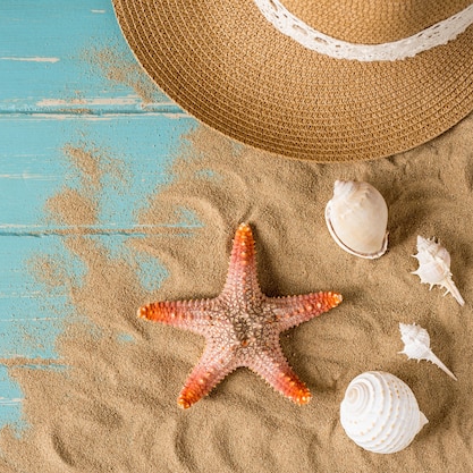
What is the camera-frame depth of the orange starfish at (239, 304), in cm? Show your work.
Edges: (140, 306), (337, 306)
Actual size parallel to the image plane ≈ 14.1 cm
Size in the image = 337 - 140 = 197 px
Focal length ≈ 1230 px
Distance from the camera = focal length · actual size / size in the image = 1230 · 14.1 / 197 = 88.0 cm
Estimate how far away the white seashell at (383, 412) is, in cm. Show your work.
Edges: (339, 420), (428, 420)
Actual size parallel to the image plane ≈ 6.2 cm
Size in the image = 428 - 339 = 89 px
Distance from the camera = focal length · actual size / size in the image = 1230 · 6.2 / 89 = 85.7 cm
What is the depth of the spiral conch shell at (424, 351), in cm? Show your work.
Edges: (399, 324), (456, 380)
Actual size parallel to the image plane ≈ 5.8 cm
Size in the image = √((456 - 399)² + (380 - 324)²) = 80 px
Distance from the camera = focal length · actual size / size in the image = 1230 · 5.8 / 80 = 89.2 cm
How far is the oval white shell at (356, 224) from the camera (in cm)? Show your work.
Edges: (356, 180), (356, 256)
Actual size parallel to the image plane ≈ 5.3 cm
Size in the image = 256 - 180 = 76 px
Distance from the camera = focal length · actual size / size in the image = 1230 · 5.3 / 76 = 85.8 cm
